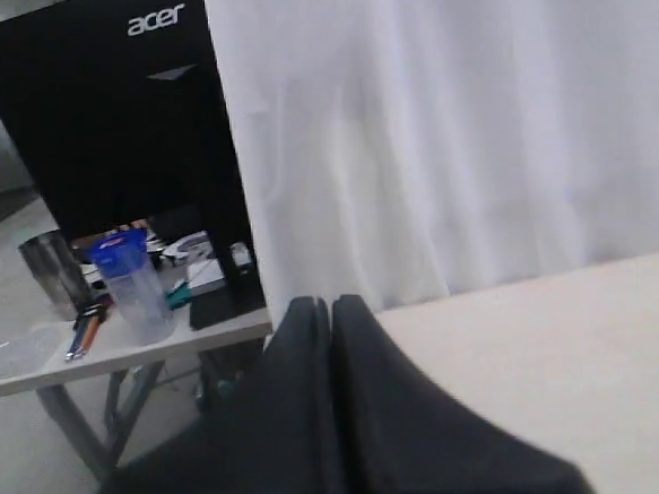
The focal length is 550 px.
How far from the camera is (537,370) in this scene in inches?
24.15

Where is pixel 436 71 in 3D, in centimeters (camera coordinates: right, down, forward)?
(12.9, -21.1, 66.1)

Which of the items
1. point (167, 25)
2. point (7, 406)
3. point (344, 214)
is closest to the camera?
point (344, 214)

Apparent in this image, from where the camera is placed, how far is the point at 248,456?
0.062 metres

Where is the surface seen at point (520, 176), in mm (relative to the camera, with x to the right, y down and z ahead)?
(245, -90, 715)

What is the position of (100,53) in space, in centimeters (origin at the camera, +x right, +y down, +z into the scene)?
(-35.7, -30.1, 85.3)

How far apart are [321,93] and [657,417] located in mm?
484

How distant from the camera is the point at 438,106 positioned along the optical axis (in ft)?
2.223

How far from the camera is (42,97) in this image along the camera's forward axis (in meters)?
0.883

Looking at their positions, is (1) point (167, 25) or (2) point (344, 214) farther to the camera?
(1) point (167, 25)

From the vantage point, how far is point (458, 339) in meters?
0.696

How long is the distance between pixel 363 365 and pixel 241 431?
25 millimetres

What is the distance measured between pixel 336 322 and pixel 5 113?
38.60 inches

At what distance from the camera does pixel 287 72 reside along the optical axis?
26.17 inches

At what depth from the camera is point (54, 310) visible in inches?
43.53

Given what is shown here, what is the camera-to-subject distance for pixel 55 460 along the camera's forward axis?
180.0cm

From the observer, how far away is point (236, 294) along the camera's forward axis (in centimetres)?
94.7

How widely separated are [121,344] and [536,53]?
757 mm

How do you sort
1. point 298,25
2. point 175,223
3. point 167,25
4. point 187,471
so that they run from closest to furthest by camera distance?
1. point 187,471
2. point 298,25
3. point 167,25
4. point 175,223

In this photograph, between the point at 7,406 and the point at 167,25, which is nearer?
the point at 167,25

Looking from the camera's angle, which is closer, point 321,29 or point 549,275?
point 321,29

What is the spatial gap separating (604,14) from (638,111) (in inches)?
5.04

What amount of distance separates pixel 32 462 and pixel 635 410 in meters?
1.860
